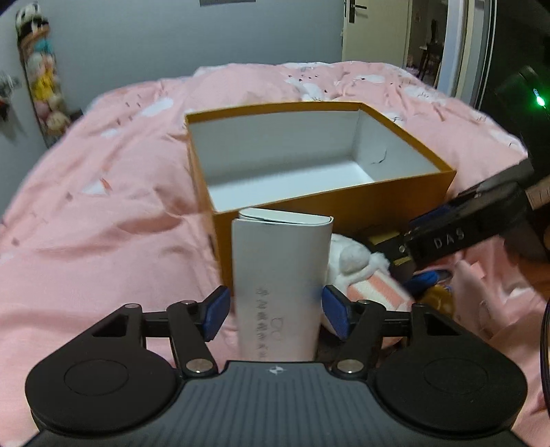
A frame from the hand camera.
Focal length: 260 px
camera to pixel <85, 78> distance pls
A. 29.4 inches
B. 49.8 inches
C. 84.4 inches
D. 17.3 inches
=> B.
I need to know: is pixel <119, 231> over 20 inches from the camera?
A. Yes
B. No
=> B.
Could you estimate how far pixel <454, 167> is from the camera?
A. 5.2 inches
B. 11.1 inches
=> B.
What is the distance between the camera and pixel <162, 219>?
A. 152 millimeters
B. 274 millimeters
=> B.
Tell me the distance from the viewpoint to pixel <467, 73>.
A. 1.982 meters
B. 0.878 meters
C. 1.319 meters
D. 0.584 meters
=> C.
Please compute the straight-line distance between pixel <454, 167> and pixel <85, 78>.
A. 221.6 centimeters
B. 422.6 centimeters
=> A.
